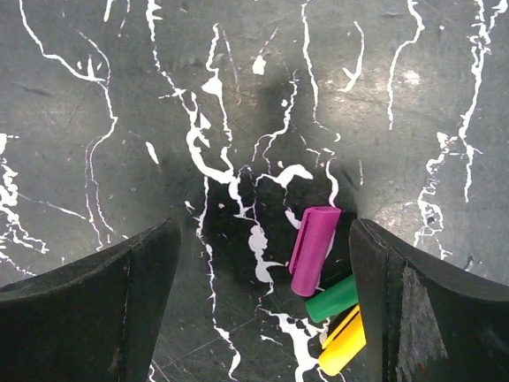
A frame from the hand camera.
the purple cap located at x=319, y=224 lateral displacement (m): right: 0.023
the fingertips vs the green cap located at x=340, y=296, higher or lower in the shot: higher
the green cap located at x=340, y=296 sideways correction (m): right: 0.033
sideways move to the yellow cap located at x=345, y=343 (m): right: 0.036
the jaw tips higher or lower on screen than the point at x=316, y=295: higher
